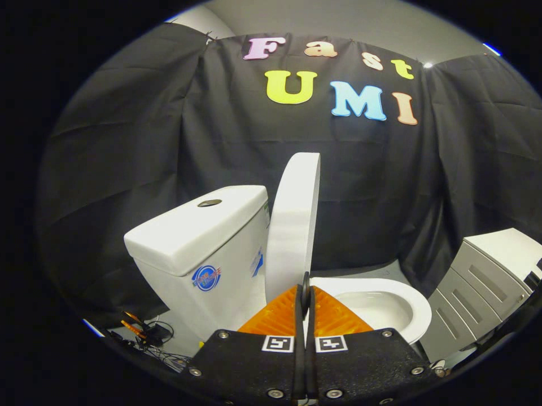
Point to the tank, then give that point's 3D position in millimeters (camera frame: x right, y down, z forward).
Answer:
[196, 243], at (-82, 48, 186)

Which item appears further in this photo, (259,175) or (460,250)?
(259,175)

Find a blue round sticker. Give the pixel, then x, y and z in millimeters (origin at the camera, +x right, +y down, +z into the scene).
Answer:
(206, 278), at (-80, 98, 193)

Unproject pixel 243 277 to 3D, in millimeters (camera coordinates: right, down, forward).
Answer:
(-51, 138, 282)

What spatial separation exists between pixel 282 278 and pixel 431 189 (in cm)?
125.7

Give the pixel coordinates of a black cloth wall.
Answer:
(123, 158)

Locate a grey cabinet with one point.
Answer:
(484,287)

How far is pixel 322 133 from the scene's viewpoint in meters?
0.936

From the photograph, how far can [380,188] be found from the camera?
961 mm

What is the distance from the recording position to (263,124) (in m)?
0.950

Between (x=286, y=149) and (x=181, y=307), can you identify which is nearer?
(x=181, y=307)

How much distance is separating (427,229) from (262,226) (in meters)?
1.145

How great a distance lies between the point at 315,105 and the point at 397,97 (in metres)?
0.610

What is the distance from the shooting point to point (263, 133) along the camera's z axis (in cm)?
95.8

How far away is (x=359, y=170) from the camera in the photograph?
94.7 cm

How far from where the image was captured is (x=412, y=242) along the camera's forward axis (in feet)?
3.180

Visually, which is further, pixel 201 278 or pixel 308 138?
pixel 308 138

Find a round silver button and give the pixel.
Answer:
(209, 203)

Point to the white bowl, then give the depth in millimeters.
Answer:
[380, 307], 382 millimeters

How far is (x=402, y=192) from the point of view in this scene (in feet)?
3.140

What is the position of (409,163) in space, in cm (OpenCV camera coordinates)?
(86.0, -30.6, 91.1)

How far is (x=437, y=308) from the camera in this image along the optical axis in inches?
13.17

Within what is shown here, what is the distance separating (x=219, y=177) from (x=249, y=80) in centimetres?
72.1
